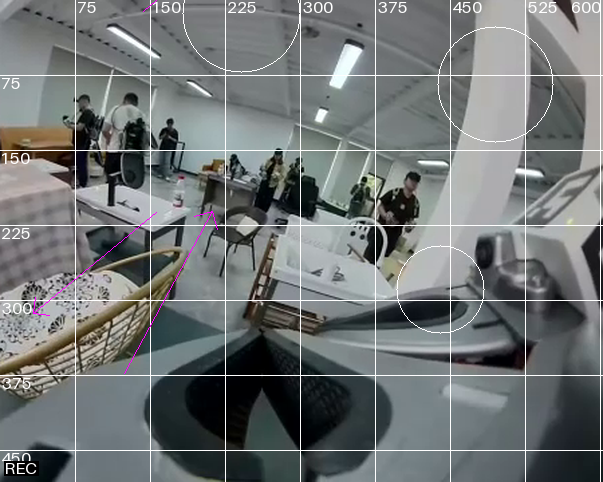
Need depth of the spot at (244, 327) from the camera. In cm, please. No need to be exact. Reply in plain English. The depth is 150 cm.
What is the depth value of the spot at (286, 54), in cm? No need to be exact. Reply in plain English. It's about 237 cm away.
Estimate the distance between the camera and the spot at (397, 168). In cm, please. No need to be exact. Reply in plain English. It's about 514 cm away.
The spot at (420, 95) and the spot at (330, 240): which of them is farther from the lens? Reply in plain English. The spot at (420, 95) is the farther one.
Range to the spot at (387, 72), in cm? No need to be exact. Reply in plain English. It's 228 cm away.
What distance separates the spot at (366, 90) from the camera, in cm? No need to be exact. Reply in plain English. About 302 cm from the camera.
